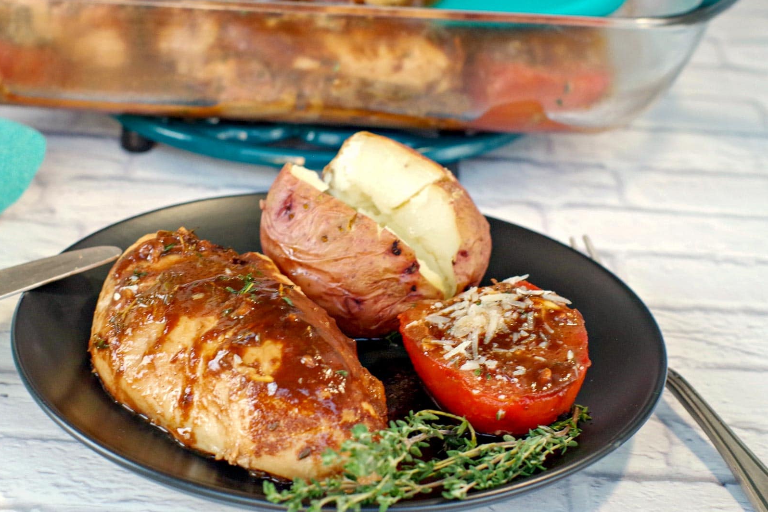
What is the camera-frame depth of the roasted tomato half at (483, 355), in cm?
51.0
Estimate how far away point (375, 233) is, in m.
0.554
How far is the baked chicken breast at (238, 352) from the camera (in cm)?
49.8
